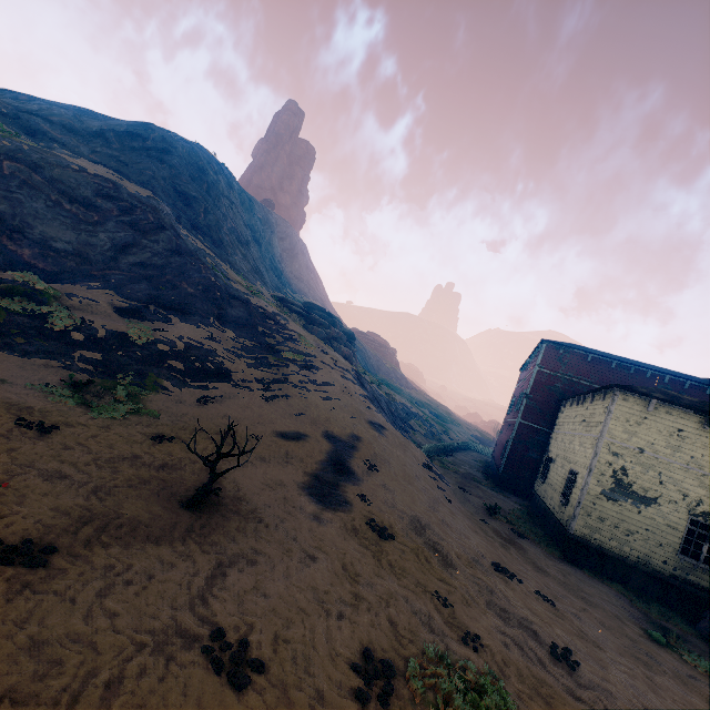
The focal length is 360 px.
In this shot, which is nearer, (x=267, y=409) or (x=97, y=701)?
(x=97, y=701)

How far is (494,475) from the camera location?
28484 mm

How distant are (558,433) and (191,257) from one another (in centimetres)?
2631

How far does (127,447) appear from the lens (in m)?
8.98

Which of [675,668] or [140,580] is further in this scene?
[675,668]

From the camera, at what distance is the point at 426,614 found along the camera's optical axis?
22.1 ft

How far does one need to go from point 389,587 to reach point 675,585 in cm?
1277

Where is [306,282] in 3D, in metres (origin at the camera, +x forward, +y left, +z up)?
(76.69, 10.42, 15.70)

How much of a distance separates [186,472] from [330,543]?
13.0 ft

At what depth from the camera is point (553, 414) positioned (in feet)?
82.1

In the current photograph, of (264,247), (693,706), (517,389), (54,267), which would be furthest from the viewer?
(264,247)

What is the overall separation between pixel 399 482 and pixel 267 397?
6.99 meters

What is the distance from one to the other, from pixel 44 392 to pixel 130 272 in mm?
12331

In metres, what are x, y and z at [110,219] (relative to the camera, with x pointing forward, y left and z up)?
(21.69, 14.94, 8.30)

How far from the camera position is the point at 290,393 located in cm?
1753

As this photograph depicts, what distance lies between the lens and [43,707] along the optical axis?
316 cm

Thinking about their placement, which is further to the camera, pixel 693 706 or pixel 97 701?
pixel 693 706

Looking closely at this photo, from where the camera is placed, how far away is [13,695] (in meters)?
3.19

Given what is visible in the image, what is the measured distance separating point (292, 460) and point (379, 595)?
5871 mm

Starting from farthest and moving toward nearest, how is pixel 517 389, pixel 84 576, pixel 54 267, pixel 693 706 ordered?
pixel 517 389
pixel 54 267
pixel 693 706
pixel 84 576

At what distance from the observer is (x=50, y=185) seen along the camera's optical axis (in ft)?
66.0

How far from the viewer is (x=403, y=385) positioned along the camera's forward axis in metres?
68.4

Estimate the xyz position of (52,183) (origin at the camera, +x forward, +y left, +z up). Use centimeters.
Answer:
(2025, 1724, 978)
